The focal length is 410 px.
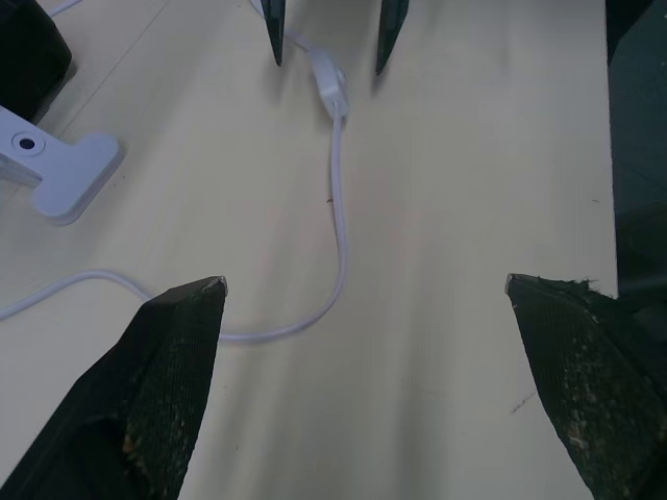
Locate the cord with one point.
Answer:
(340, 228)

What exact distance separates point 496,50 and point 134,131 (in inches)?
10.87

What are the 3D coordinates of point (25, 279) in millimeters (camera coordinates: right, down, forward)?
(-190, 17, 250)

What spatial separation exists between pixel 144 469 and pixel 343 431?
146 millimetres

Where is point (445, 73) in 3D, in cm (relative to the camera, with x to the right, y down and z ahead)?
(8.1, -13.0, 29.7)

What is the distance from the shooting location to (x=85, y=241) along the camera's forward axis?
0.260 meters

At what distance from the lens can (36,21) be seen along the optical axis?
11.90 inches

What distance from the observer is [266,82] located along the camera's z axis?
0.311 meters

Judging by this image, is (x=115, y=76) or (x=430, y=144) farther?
(x=115, y=76)

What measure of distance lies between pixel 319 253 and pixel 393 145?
91mm

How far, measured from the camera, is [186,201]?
0.267 meters

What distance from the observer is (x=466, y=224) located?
0.784 ft

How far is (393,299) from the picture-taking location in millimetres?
222

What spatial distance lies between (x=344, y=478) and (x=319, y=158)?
18.5cm

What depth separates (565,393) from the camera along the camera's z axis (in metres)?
0.077

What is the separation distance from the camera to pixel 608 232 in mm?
231

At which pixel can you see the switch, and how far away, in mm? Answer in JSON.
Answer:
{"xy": [330, 88], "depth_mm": 265}

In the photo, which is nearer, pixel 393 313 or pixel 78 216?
pixel 393 313

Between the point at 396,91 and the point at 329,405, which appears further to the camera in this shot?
the point at 396,91
